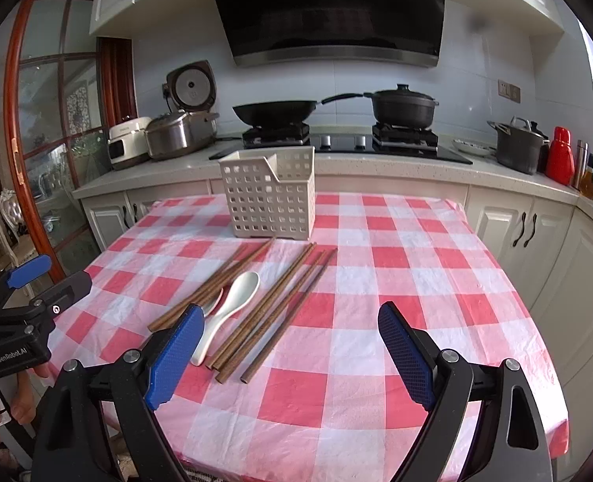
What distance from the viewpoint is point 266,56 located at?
835 millimetres

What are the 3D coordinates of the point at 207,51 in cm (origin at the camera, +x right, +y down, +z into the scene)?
(-45.1, -98.1, 90.7)

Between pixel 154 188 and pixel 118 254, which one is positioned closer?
pixel 118 254

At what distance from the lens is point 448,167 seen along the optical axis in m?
0.51

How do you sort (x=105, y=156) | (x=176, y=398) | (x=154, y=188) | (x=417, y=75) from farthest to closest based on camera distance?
(x=105, y=156) > (x=417, y=75) > (x=154, y=188) > (x=176, y=398)

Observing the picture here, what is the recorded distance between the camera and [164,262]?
0.39 metres

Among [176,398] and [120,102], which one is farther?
[120,102]

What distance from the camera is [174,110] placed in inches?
42.25

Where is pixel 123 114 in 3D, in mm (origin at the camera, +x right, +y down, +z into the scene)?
(-1065, -786, 1064)

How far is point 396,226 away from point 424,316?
0.23 meters

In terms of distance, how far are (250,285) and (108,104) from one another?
1.51 meters

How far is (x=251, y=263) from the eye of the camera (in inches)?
14.83

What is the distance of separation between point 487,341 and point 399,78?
1.13 meters

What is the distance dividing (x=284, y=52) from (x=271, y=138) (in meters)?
0.46

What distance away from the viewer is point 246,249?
413 mm

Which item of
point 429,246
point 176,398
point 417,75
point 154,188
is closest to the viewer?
point 176,398

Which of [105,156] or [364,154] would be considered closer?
[364,154]

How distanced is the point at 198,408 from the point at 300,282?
0.677 ft

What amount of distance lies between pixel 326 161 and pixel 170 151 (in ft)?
2.16

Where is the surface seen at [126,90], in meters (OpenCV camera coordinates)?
(-1.022, -0.917, 0.988)

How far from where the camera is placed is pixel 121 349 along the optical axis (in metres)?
0.23

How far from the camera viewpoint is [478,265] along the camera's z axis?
0.32m

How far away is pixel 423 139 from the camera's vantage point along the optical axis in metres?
0.69
